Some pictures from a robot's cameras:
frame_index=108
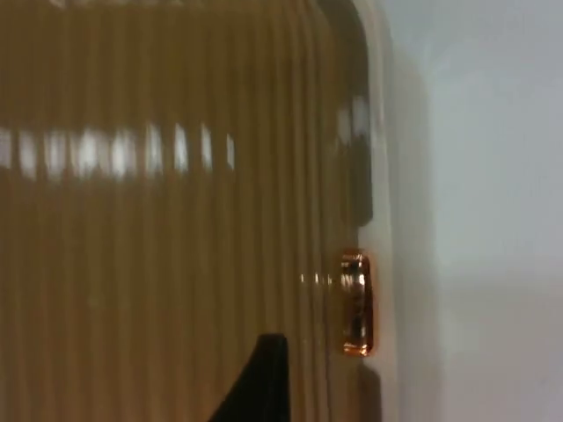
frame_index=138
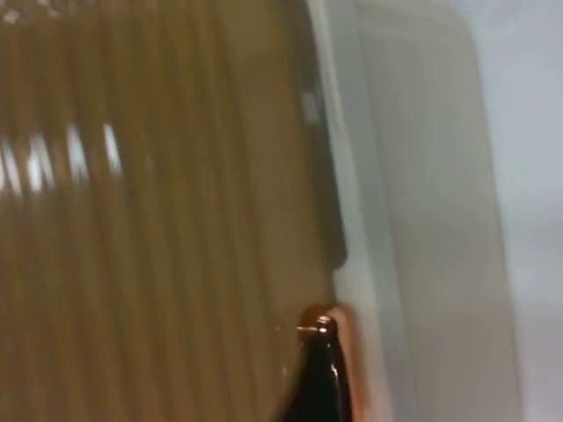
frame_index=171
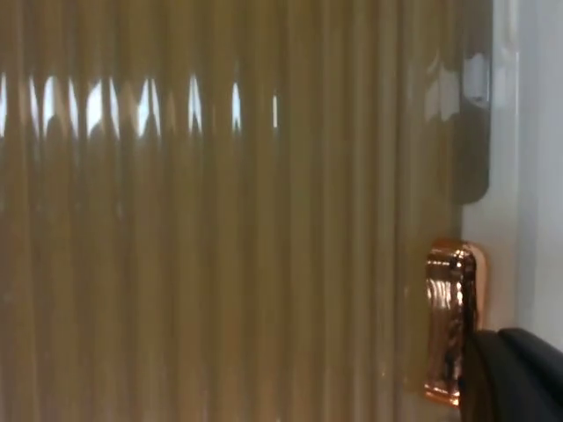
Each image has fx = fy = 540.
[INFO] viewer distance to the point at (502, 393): 8.9 cm.
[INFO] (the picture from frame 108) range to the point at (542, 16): 31.0 cm.
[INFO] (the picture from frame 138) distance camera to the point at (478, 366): 26.3 cm.
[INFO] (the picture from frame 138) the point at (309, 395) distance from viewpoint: 9.0 cm.
